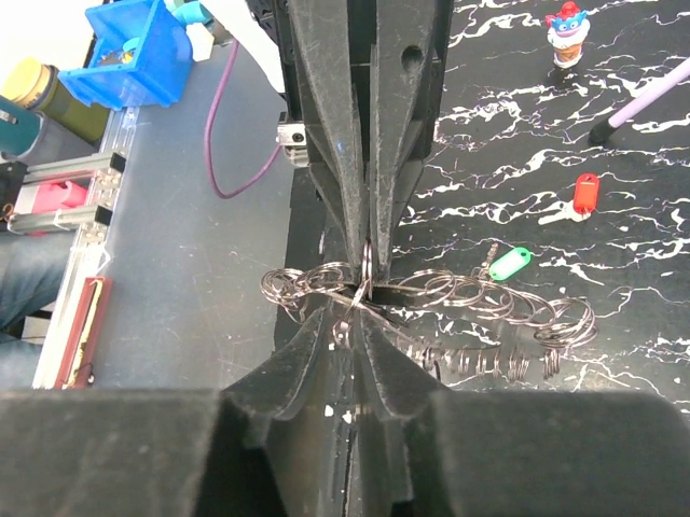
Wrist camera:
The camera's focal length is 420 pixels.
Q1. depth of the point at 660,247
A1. The distance between the lens and the point at 660,247 is 42.5 centimetres.

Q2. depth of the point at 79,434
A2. The distance between the lens and the point at 79,434 is 3.1 centimetres.

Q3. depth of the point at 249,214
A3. The distance between the lens and the point at 249,214 is 64.4 centimetres.

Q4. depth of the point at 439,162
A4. The distance between the lens and the point at 439,162 is 54.7 centimetres.

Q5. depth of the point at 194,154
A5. The distance between the lens and the point at 194,154 is 73.3 centimetres.

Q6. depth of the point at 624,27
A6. The distance between the lens and the point at 624,27 is 50.5 centimetres.

